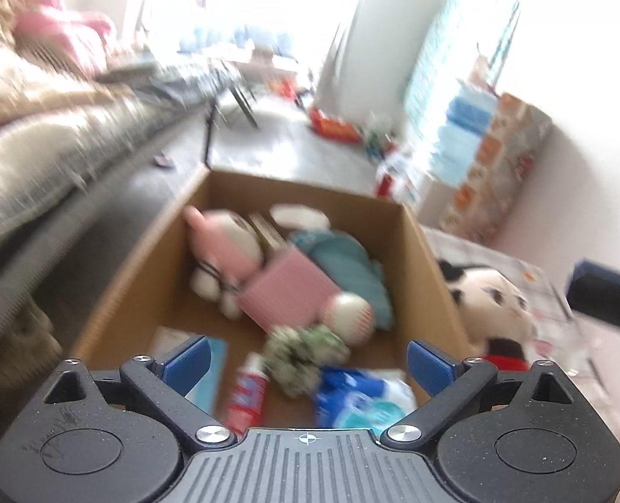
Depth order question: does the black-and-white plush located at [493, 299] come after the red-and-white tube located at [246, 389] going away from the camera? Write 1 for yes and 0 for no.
1
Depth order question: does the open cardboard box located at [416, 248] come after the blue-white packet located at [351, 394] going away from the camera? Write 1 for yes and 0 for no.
1
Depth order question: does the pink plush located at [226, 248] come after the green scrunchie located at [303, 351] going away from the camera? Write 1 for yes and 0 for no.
1
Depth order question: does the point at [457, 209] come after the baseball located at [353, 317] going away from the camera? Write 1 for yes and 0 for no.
1
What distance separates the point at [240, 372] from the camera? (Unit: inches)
11.8 inches
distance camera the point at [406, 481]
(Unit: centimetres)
4.7 centimetres
